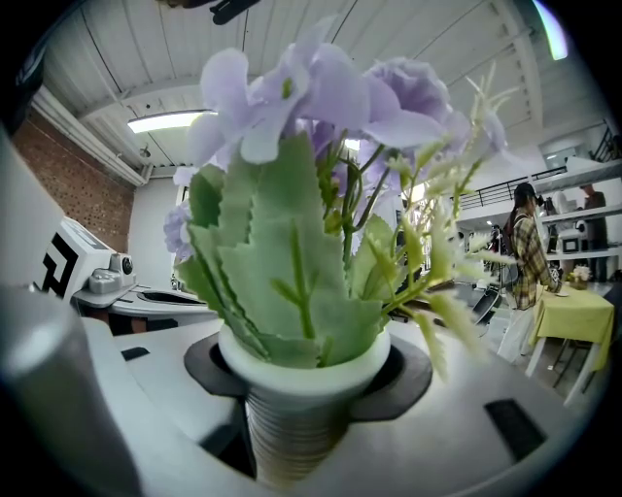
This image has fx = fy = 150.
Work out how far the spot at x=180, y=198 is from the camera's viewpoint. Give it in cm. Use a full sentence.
From where the picture was taken, the spot at x=180, y=198 is about 234.4 cm away.
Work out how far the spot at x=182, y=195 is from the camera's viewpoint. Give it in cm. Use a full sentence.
From where the picture was taken, the spot at x=182, y=195 is about 239.9 cm away.
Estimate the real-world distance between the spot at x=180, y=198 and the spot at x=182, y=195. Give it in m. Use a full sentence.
The spot at x=180, y=198 and the spot at x=182, y=195 are 0.098 m apart.
